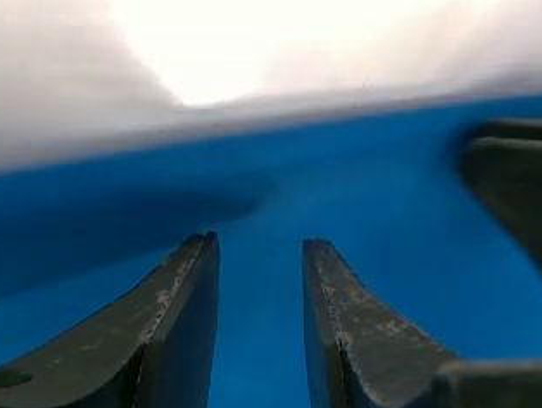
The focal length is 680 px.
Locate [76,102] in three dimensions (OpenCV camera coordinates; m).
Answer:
(-0.039, -0.020, 0.134)

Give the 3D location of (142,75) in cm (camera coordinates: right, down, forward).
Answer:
(-2.6, -2.6, 13.8)

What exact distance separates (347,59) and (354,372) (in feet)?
0.339

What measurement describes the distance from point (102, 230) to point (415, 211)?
0.282 feet

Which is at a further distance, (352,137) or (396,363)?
(352,137)

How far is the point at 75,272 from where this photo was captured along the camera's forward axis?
0.477ft

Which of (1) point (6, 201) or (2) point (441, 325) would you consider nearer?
(1) point (6, 201)

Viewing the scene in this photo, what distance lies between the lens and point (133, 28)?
132 millimetres

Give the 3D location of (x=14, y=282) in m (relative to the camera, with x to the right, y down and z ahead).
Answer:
(-0.052, 0.016, 0.139)

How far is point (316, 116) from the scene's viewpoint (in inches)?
6.56

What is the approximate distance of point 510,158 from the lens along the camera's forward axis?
0.163 m

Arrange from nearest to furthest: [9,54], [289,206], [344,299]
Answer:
[344,299] < [9,54] < [289,206]

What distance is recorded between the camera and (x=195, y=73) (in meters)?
0.144

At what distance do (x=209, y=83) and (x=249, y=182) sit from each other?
1.01 inches

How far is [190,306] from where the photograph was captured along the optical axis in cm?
11.2

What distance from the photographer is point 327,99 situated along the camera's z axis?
0.166m

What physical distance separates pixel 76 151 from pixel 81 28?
0.026 metres

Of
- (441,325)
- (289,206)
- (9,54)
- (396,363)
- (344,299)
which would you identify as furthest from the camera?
(441,325)

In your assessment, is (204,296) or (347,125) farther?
(347,125)

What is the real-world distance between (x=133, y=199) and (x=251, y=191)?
29 mm

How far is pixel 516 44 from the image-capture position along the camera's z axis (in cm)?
19.1

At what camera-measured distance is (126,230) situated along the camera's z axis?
148mm

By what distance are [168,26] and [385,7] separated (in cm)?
5.6
